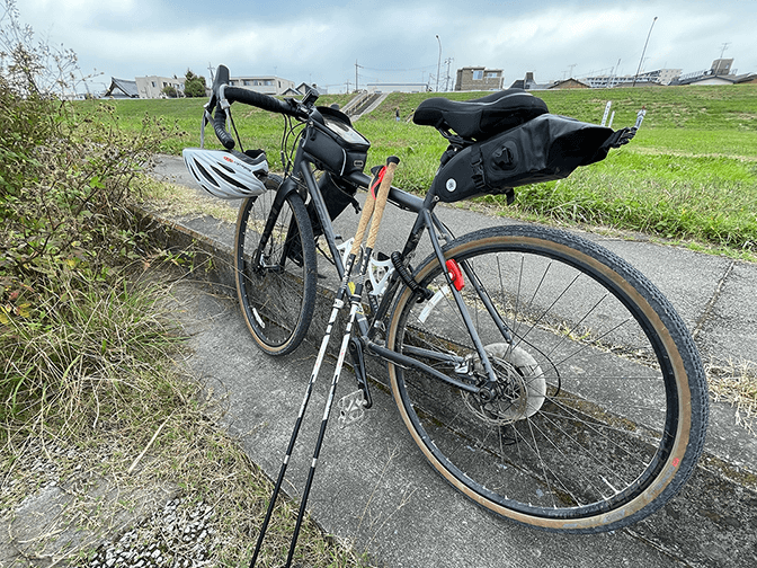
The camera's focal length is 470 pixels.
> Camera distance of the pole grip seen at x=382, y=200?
About 104.4 cm.
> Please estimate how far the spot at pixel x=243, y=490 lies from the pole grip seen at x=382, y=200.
About 77.0 cm.
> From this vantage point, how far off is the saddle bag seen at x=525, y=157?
About 85.2 cm.
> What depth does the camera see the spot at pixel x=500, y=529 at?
About 105.4 cm.
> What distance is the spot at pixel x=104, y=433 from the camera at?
About 130.3 cm.
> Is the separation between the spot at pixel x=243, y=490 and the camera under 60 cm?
No.
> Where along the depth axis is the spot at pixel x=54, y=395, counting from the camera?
About 133.6 cm.
